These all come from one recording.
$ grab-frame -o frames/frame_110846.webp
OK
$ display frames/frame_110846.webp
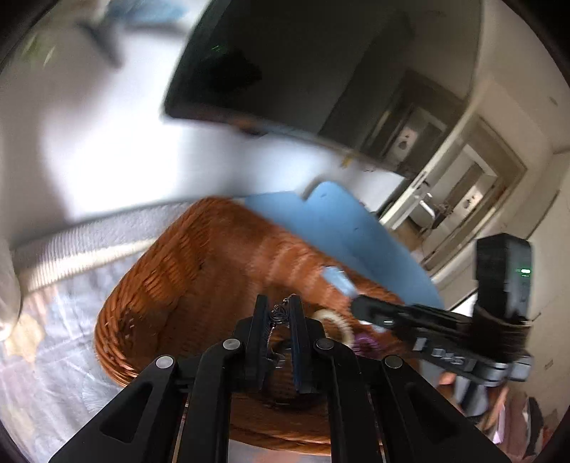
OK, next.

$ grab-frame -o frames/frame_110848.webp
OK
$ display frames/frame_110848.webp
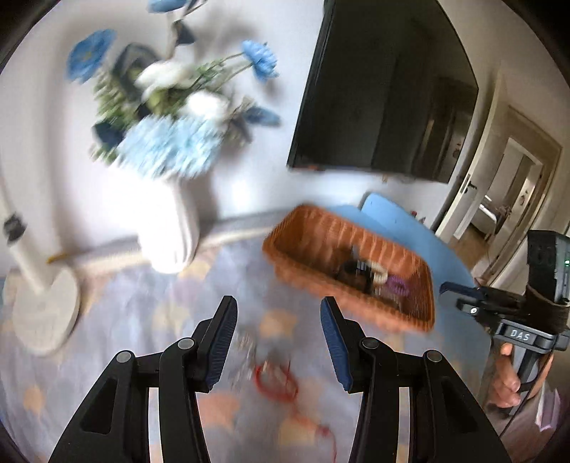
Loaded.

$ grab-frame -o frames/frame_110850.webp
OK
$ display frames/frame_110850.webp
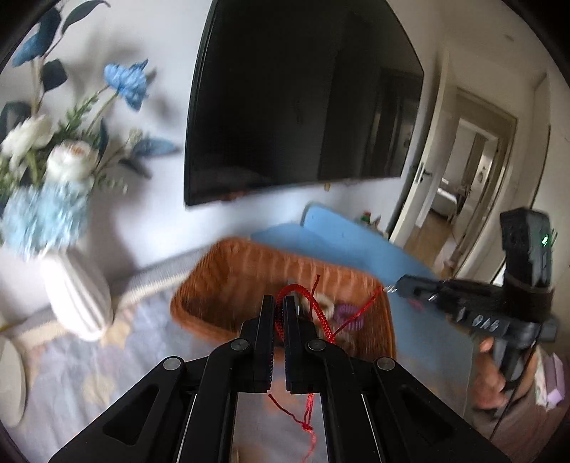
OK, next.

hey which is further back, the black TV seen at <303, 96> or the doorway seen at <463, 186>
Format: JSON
{"result": "doorway"}

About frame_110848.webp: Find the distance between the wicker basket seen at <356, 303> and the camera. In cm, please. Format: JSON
{"result_cm": 27.2}

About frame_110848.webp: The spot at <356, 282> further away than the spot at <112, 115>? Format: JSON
{"result": true}

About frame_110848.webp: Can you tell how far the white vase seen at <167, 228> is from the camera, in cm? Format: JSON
{"result_cm": 25.3}

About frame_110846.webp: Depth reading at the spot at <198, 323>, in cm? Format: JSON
{"result_cm": 17.1}

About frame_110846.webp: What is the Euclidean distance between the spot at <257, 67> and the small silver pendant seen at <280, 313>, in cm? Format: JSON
{"result_cm": 14.1}

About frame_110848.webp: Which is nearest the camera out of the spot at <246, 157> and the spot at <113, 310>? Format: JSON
{"result": "spot at <113, 310>"}

